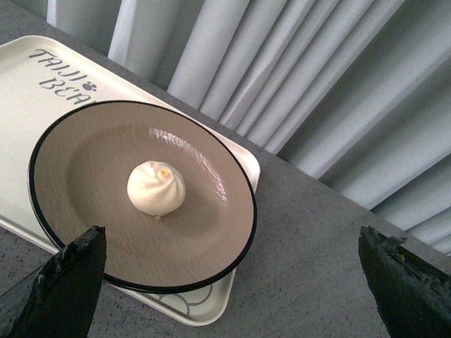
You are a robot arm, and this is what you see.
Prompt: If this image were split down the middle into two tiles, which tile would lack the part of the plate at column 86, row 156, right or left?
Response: right

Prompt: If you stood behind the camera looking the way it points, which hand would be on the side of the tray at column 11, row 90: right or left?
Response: left

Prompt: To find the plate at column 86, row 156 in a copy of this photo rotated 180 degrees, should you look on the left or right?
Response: right

